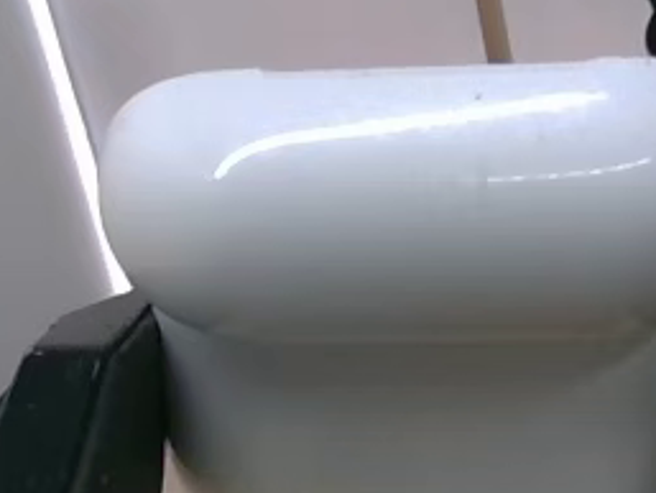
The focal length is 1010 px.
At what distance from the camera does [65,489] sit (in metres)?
0.066

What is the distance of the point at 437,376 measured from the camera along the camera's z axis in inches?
3.39

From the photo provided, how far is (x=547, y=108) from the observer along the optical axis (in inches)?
3.01

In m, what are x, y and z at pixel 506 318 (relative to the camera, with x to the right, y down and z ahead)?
(0.014, 0.006, 0.078)

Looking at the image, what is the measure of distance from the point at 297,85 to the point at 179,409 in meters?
0.032

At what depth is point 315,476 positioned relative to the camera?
0.091 m

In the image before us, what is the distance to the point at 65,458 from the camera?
0.069 meters

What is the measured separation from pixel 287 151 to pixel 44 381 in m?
0.026

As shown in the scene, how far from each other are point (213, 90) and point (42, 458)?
32 millimetres

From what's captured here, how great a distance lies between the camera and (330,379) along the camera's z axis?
0.087 meters

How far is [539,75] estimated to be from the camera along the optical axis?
3.12 inches

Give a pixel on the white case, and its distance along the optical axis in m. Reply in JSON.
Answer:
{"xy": [437, 325], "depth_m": 0.080}

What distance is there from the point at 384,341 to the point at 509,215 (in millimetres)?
15

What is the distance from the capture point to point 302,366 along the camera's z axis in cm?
8.7

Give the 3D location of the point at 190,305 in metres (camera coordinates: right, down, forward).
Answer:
(-0.011, 0.005, 0.080)
